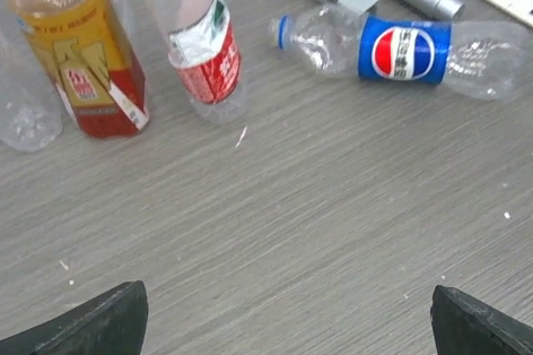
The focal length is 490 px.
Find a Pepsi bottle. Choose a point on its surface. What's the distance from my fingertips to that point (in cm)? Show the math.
Where the fingertips would meet: pixel (285, 292), depth: about 14.9 cm
Pepsi bottle: pixel (463, 55), depth: about 41.1 cm
Ahead = object depth - fingertip depth = 41.1 - 14.9 = 26.2 cm
Right of the fingertips: about 14.5 cm
Down from the fingertips: about -16.7 cm
Total distance = sqrt(ahead^2 + right^2 + down^2) = sqrt(26.2^2 + 14.5^2 + (-16.7)^2) = 34.3 cm
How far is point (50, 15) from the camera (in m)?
0.324
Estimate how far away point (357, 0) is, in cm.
47.3
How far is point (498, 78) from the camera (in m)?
0.419
